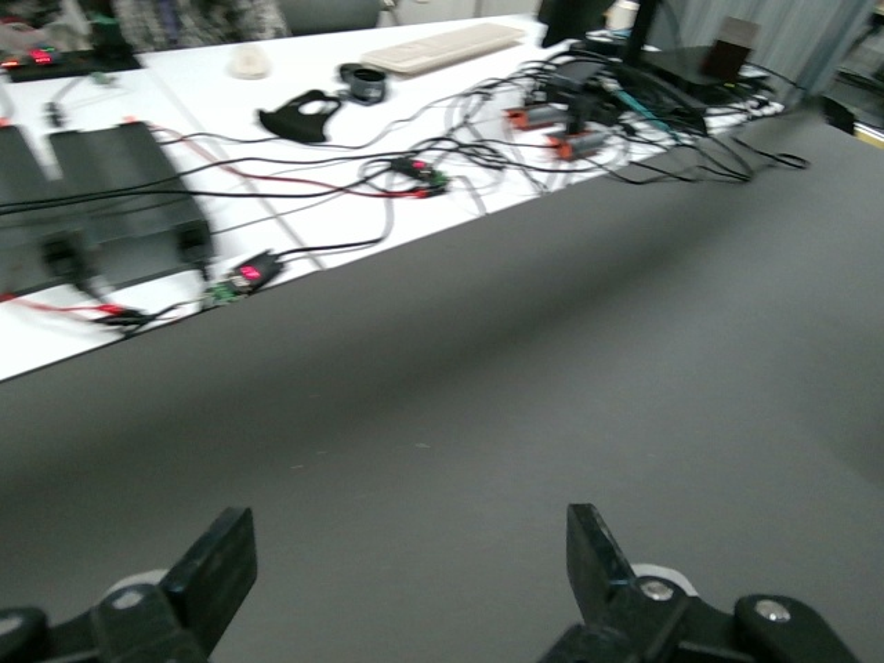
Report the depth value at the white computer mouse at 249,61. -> 38.0 in
